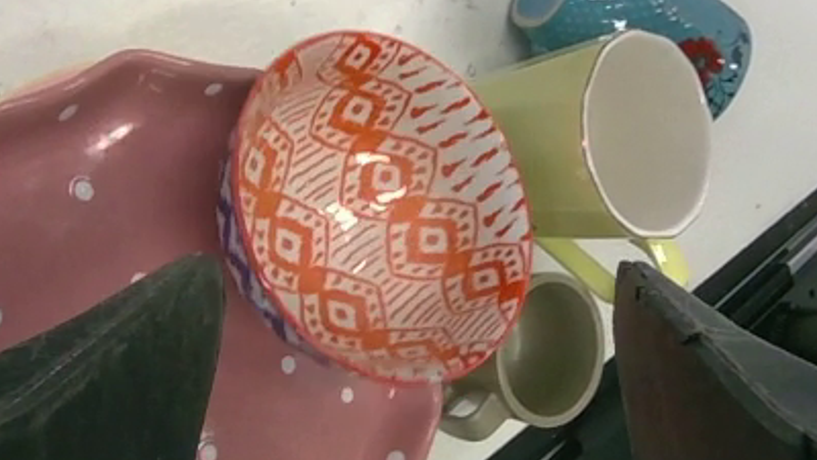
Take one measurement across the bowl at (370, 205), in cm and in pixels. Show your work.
Real size ≈ 11.1 cm
Opposite edges: (341, 364), (419, 50)
Apparent size = √((419 - 341)² + (364 - 50)²) = 324 px
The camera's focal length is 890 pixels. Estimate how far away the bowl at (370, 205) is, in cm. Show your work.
Depth = focal length · real size / apparent size = 890 · 11.1 / 324 = 30.5 cm
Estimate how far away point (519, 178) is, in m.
0.32
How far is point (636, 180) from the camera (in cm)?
35.8
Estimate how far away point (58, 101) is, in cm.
25.7
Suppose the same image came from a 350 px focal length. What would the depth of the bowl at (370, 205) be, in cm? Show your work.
Depth = focal length · real size / apparent size = 350 · 11.1 / 324 = 12.0 cm
